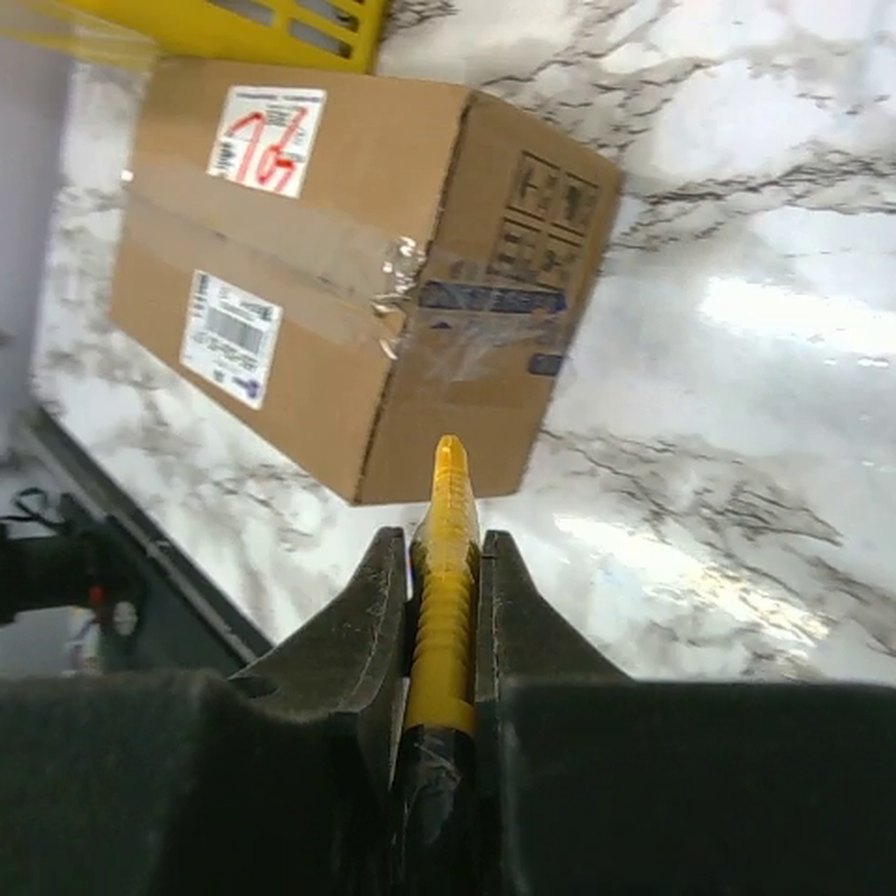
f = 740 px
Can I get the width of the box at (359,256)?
The physical width of the box at (359,256) comes out to 14.3 centimetres.
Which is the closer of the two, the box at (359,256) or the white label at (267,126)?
Of the box at (359,256) and the white label at (267,126), nearest the camera position is the box.
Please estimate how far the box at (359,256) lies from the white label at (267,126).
The distance separating the box at (359,256) and the white label at (267,126) is roughly 9.1 centimetres.
